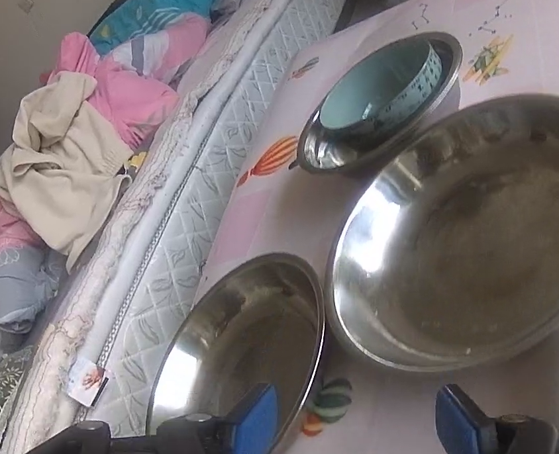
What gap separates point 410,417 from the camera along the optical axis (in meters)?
0.249

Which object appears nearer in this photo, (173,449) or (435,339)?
(173,449)

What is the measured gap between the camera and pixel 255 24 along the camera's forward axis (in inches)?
47.05

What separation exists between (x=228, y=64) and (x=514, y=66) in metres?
0.811

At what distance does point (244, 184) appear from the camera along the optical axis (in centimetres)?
60.4

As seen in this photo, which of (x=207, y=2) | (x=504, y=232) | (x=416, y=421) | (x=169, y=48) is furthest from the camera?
(x=207, y=2)

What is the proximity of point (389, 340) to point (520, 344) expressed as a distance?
0.094 metres

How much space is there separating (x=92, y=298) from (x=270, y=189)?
0.346 meters

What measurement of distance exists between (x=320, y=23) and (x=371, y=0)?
1.600 feet

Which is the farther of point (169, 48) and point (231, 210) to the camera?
point (169, 48)

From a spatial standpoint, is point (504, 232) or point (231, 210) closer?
point (504, 232)

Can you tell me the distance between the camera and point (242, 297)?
1.333 ft

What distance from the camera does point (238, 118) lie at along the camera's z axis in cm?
106.1

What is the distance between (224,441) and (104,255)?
71.0 centimetres

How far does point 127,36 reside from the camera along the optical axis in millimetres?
1728

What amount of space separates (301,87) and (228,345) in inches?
16.09

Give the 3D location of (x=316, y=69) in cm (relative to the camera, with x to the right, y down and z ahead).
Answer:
(4.8, -22.7, 68.5)

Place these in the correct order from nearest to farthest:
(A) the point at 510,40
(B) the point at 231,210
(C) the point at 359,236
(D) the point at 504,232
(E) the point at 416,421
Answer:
(E) the point at 416,421 → (D) the point at 504,232 → (C) the point at 359,236 → (A) the point at 510,40 → (B) the point at 231,210

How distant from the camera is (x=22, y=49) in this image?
8.449ft

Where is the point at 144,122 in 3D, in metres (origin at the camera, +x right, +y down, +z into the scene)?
(-0.325, -0.252, 1.136)

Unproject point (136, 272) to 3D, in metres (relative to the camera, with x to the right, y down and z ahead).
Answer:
(-0.236, 0.070, 0.786)

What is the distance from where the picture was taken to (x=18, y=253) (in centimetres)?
107.8

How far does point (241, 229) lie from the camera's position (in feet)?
1.770
